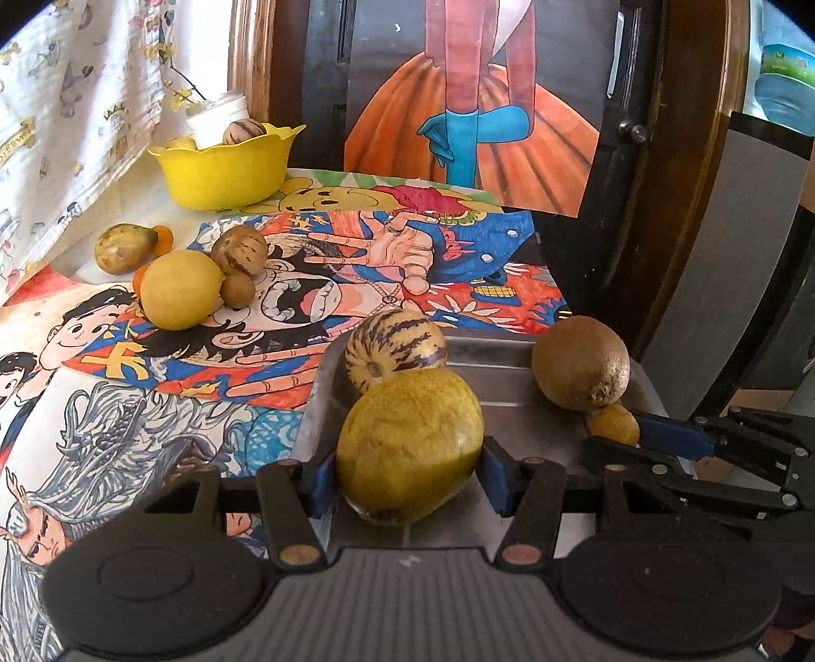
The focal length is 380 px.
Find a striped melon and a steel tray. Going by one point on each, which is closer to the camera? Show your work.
Striped melon: pixel (395, 349), depth ~ 17.3 cm
Steel tray: pixel (515, 403), depth ~ 20.9 cm
Comparison: 17.3 < 20.9
Answer: striped melon
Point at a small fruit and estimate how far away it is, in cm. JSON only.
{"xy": [614, 425], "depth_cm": 16.8}
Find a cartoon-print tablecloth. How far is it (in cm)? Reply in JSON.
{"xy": [357, 255], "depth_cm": 34.0}
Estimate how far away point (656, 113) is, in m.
0.640
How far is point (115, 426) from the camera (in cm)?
15.7
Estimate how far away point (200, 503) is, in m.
0.072
